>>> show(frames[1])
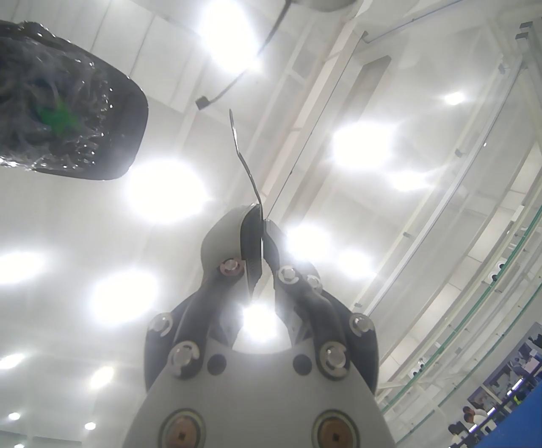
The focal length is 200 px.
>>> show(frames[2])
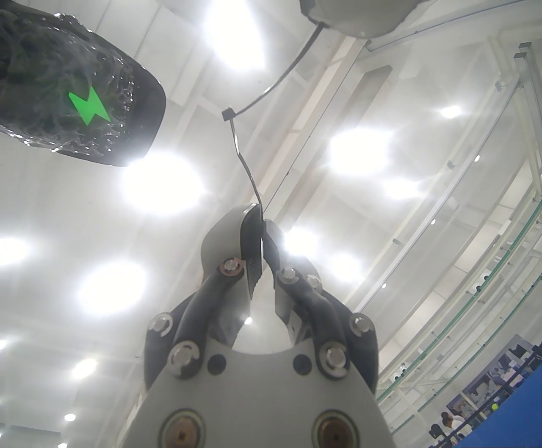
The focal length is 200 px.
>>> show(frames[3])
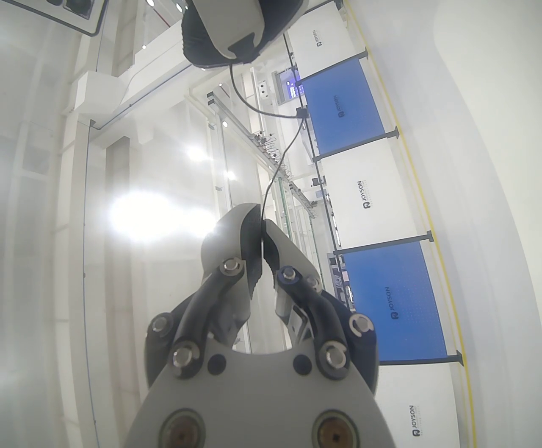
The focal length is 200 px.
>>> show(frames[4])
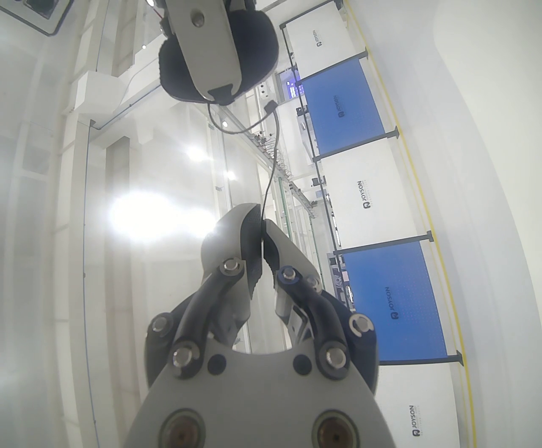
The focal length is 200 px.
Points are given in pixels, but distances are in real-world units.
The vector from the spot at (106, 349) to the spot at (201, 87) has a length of 5.11 m.
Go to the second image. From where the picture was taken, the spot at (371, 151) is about 4.15 m away.
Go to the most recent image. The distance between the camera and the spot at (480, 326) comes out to 1.62 m.
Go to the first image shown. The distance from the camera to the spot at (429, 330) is 4.17 m.
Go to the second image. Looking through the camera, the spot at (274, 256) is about 0.10 m away.
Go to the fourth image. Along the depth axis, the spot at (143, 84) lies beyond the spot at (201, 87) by 3.92 m.
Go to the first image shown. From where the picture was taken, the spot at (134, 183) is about 3.42 m away.
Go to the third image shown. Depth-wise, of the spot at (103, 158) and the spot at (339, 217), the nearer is the spot at (339, 217).
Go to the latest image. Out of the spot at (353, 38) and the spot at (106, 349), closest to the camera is the spot at (353, 38).
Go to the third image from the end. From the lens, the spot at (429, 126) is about 3.82 m away.
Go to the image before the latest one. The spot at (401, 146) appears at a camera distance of 2.60 m.
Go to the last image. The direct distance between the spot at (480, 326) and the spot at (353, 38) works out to 4.09 m.
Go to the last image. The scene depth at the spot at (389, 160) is 2.66 m.
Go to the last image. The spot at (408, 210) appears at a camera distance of 2.52 m.
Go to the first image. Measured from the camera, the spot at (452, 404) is 3.96 m away.
